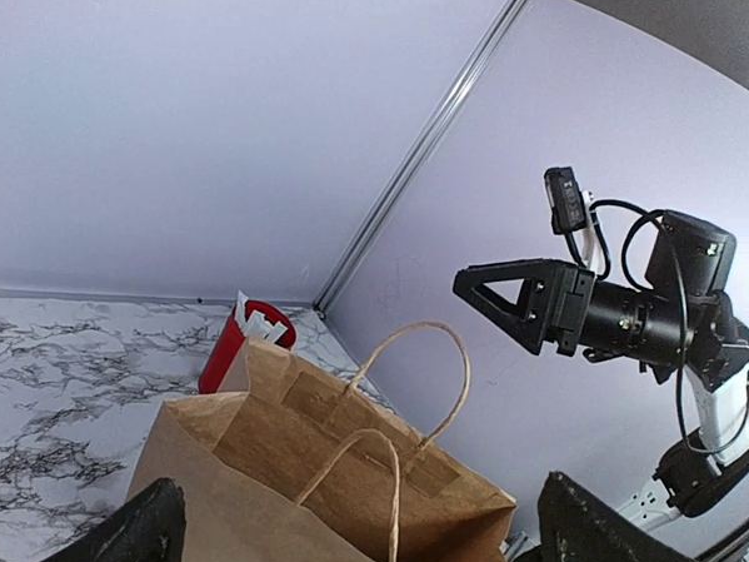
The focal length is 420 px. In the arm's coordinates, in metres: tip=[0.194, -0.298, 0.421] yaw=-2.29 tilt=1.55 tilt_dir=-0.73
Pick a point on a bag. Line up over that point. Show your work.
Bag: pixel (283, 414)
Where the gripper would land: below the picture
Offset right in the picture ≈ 0.027 m
Offset up in the picture ≈ 0.195 m
Picture right, in the arm's axes = (cos(yaw), sin(yaw)) = (cos(-2.29), sin(-2.29)) = (-0.659, -0.752)
Picture up, in the arm's axes = (-sin(yaw), cos(yaw)) = (0.752, -0.659)
Move = offset right * picture right + offset up * picture up = 0.027 * (-0.659, -0.752) + 0.195 * (0.752, -0.659) = (0.129, -0.149) m
Goal = tip + move = (0.194, -0.298) + (0.129, -0.149) = (0.323, -0.447) m
Length of the move = sqrt(0.129^2 + (-0.149)^2) = 0.197 m
Lined up before moving (within 0.02 m)? 0.197 >= 0.02, so no
